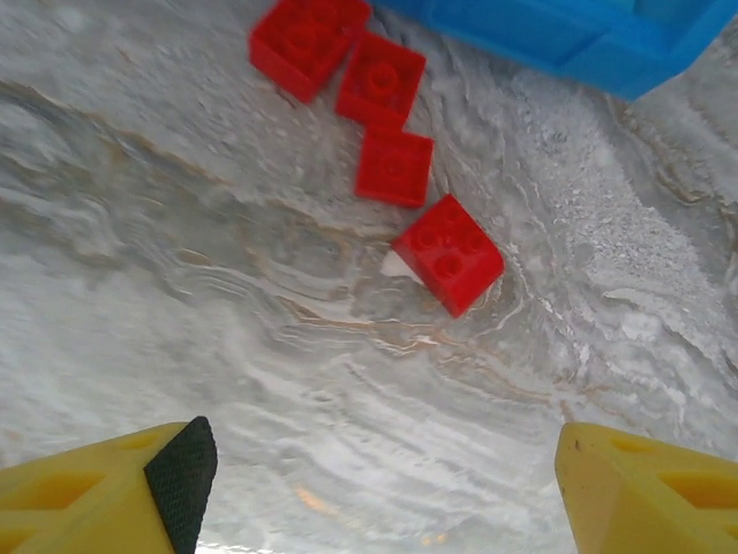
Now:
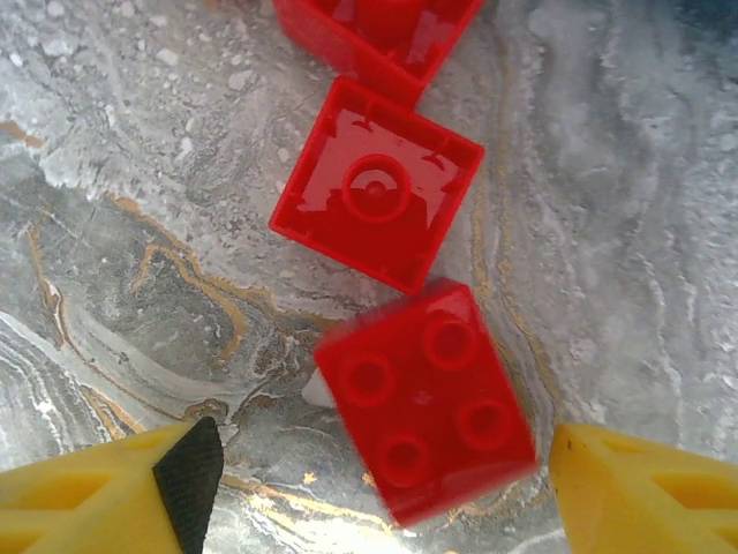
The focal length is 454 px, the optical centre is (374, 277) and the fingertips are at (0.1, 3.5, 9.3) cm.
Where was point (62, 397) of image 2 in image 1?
[267, 303]
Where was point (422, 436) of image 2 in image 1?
[454, 253]
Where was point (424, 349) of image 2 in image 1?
[445, 219]
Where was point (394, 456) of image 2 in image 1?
[444, 266]
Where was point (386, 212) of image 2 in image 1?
[401, 174]
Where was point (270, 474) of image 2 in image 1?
[376, 317]
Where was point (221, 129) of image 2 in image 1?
[313, 159]
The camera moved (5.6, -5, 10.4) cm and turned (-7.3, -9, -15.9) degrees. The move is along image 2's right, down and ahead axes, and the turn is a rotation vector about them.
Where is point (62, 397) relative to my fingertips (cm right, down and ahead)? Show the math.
Match in image 1: (267, 303)
Lens distortion: small
Without the rotation = (267, 303) rotated by (7.3, 9, 15.9) degrees = (344, 226)
Disparity in x = 344 - 62 = 282 px
Pixels from centre = 344 - 374 = -30 px
Depth = (focal length · move right - pixels from centre · move ahead) / disparity = (454 · 5.6 - (-30) · 10.4) / 282 = (2542.4 - (-312)) / 282 = 2854.4 / 282 = 10.1 cm
Right of the camera = (x - centre x) · depth / focal length = (62 - 374) · 10.1 / 454 = -6.9 cm
Down from the camera = (y - centre y) · depth / focal length = (397 - 277) · 10.1 / 454 = 2.7 cm
From the fingertips = (right, down, depth) - fingertips = (-6.9, 2.7, 10.1) - (0.1, 3.5, 9.3) = (-7.0, -0.8, 0.8) cm
Is that point where the fingertips would close? no
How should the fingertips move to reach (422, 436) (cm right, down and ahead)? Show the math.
Match in image 1: (454, 253)
Lens distortion: small
Without the rotation = (454, 253) rotated by (7.3, 9, 15.9) degrees = (543, 227)
Disparity in y = 227 - 436 = -209 px
Pixels from centre = 227 - 277 = -50 px
Depth = (focal length · move down - pixels from centre · move ahead) / disparity = (454 · (-5) - (-50) · 10.4) / (-209) = (-2270 - (-520)) / (-209) = -1750 / (-209) = 8.4 cm
Right of the camera = (x - centre x) · depth / focal length = (422 - 374) · 8.4 / 454 = 0.9 cm
Down from the camera = (y - centre y) · depth / focal length = (436 - 277) · 8.4 / 454 = 2.9 cm
From the fingertips = (right, down, depth) - fingertips = (0.9, 2.9, 8.4) - (0.1, 3.5, 9.3) = (0.8, -0.6, -0.9) cm
Is that point where the fingertips would close? yes
